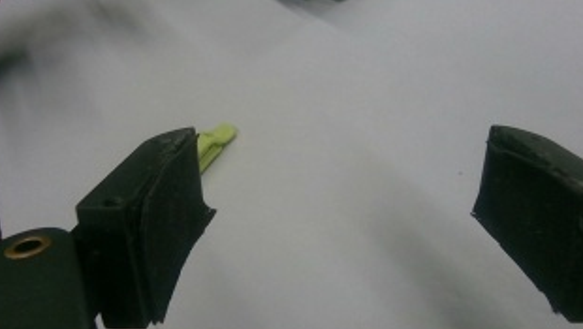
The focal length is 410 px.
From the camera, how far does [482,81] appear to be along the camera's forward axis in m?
0.179

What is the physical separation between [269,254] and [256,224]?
0.016 meters

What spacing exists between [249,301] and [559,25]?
18.4cm

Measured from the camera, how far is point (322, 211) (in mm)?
171

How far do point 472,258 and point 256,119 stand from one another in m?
0.126

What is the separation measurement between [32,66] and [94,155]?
0.513 feet

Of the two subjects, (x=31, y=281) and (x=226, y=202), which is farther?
(x=226, y=202)

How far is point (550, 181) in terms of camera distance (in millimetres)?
76

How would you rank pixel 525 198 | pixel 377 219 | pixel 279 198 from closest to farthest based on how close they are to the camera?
pixel 525 198 < pixel 377 219 < pixel 279 198

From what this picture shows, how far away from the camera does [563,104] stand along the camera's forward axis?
15.8cm

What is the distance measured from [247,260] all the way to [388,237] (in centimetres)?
5.9

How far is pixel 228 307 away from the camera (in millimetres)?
162

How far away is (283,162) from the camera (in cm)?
19.4

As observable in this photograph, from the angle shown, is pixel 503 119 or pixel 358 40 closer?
pixel 503 119

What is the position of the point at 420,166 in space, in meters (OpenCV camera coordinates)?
(0.053, 0.001, 0.166)

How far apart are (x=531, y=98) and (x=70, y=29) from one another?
0.366 meters

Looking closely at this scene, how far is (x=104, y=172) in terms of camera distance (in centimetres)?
23.7

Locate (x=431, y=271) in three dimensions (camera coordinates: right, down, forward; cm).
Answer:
(4.9, 3.8, 14.1)

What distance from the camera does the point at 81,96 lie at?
0.292 m

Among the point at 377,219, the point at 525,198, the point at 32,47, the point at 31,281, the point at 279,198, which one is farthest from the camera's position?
the point at 32,47

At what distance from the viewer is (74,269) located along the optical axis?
0.064 metres

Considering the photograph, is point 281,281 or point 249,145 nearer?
point 281,281

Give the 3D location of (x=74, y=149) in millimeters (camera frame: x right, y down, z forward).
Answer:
(-134, -9, 259)
